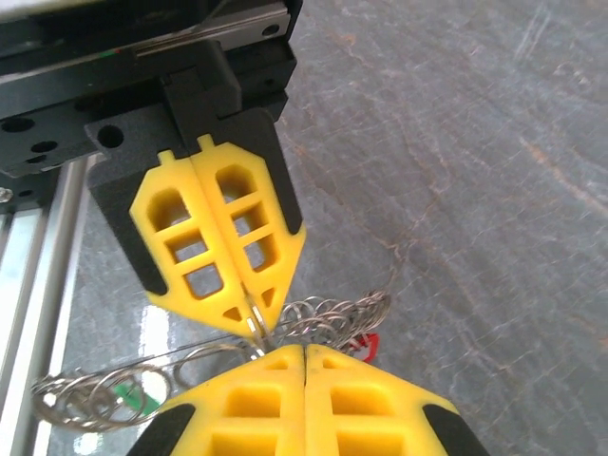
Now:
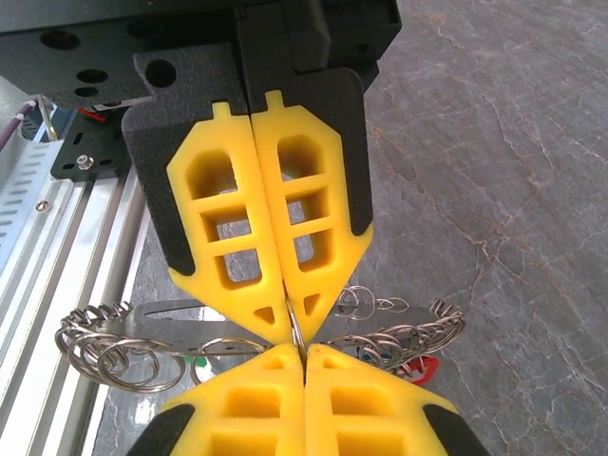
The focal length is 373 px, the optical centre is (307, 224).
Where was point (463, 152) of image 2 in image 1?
[375, 165]
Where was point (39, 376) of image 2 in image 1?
out of view
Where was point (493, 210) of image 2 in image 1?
[402, 216]
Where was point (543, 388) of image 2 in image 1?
[447, 366]
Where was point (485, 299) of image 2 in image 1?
[399, 296]
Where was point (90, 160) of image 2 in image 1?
[9, 192]
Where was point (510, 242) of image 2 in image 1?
[417, 244]
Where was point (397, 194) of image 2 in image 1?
[320, 207]
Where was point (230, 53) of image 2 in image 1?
moved
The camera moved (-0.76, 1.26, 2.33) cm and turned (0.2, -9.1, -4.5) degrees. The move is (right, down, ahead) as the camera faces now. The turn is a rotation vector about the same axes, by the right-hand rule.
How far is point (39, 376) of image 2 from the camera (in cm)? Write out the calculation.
Match in image 1: out of view, so can't triangulate
Estimated depth ~ 23.6 cm
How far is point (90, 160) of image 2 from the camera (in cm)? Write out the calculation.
Match in image 1: (9, 192)
Lens distortion: small
With the camera's turn undone = (9, 192) rotated by (-0.2, 9.1, 4.5) degrees = (99, 178)
Shift in y = 178 - 160 = 18 px
Pixels from centre = 178 - 224 = -46 px
Depth = (focal length * move down - pixels from centre * move ahead) / shift = (373 * 1.26 - (-46) * 2.33) / 18 = (469.98 - (-107.18)) / 18 = 577.16 / 18 = 32.1 cm
